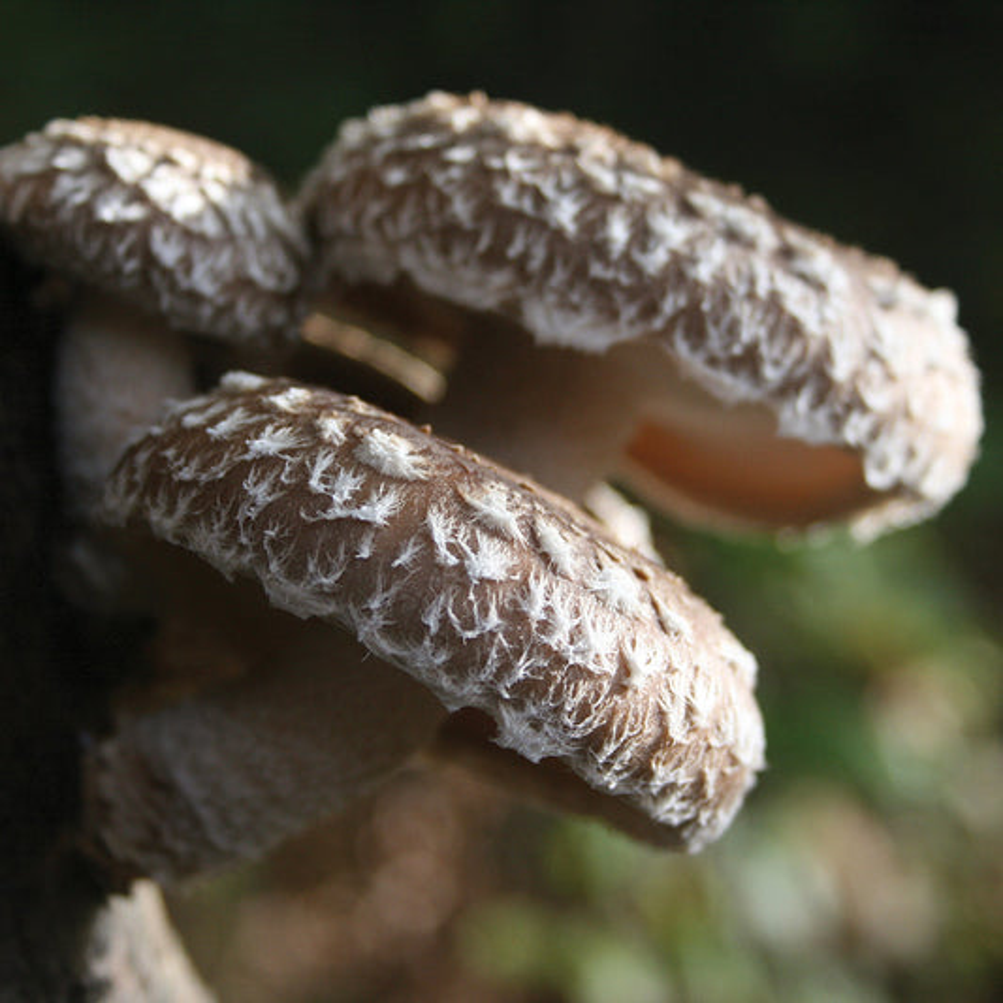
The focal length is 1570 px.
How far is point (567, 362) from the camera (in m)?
0.155
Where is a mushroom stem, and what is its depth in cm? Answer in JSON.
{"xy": [253, 761], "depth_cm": 14.6}
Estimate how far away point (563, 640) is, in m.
0.117
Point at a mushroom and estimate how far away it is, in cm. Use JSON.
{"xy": [644, 318], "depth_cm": 13.5}
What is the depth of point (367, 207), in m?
0.140
